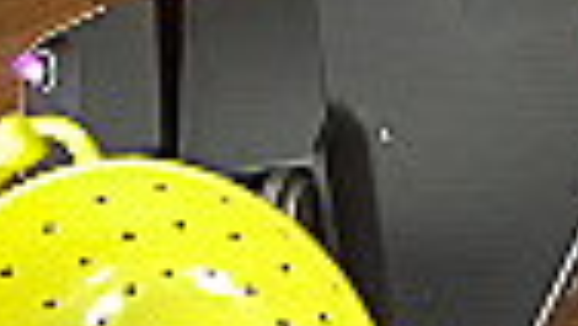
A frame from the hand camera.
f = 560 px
the surface at (396, 175) distance from viewpoint (millimetres) ... 449
range the perforated yellow-green bowl at pixel (132, 322) to the surface at (384, 21) (millimetres) ... 380
d(the surface at (199, 218), the surface at (335, 310)) (millimetres) ... 44
sensor-to-perforated yellow-green bowl at pixel (132, 322) distance (millimetres) ... 157
the surface at (384, 21) depth value (millimetres) ... 475
3D distance between the surface at (249, 33) and the surface at (396, 175) (millimetres) ... 249
